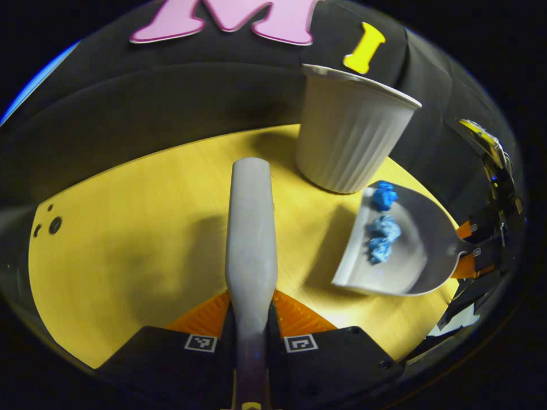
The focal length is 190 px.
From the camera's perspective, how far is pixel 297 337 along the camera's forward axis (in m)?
0.07

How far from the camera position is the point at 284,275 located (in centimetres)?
20.2

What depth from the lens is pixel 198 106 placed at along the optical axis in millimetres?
290

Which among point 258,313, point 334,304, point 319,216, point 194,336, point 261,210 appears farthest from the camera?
point 319,216

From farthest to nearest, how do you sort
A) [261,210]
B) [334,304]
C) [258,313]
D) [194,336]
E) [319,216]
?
[319,216] → [334,304] → [261,210] → [258,313] → [194,336]

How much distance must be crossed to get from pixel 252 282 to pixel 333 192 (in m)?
0.24

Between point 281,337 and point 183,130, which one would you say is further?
point 183,130

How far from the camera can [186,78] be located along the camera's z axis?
216mm

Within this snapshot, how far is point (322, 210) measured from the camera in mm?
275

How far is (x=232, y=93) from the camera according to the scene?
303 millimetres

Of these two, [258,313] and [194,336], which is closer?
[194,336]

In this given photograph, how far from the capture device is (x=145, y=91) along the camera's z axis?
0.19 meters

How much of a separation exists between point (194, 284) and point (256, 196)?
14.4cm

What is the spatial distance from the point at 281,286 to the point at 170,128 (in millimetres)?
370

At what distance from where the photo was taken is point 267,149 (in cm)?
36.3

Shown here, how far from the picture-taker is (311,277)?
0.20m

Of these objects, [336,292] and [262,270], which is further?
[336,292]

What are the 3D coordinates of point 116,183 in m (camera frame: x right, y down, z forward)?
(-0.297, -0.052, 0.251)

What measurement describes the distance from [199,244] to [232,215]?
0.377ft

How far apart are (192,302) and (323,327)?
0.15 m

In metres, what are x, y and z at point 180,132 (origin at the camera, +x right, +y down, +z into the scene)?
(-0.189, -0.176, 0.319)

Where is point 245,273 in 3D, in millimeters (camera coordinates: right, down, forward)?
(-16, 49, 106)

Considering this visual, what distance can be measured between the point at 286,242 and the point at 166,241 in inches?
6.28
